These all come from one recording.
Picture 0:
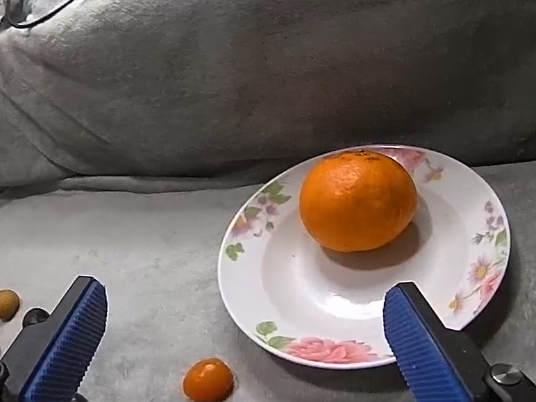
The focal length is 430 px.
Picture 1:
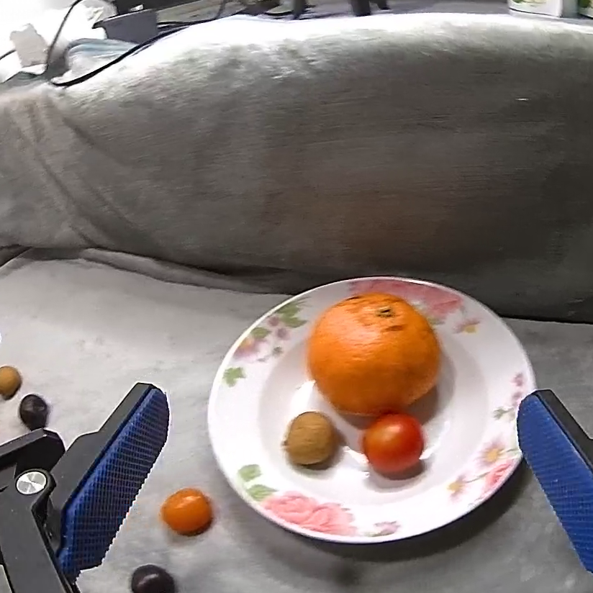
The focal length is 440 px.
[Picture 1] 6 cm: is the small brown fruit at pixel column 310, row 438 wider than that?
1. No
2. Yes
1
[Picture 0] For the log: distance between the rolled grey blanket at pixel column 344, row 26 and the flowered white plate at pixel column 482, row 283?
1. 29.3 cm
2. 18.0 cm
2
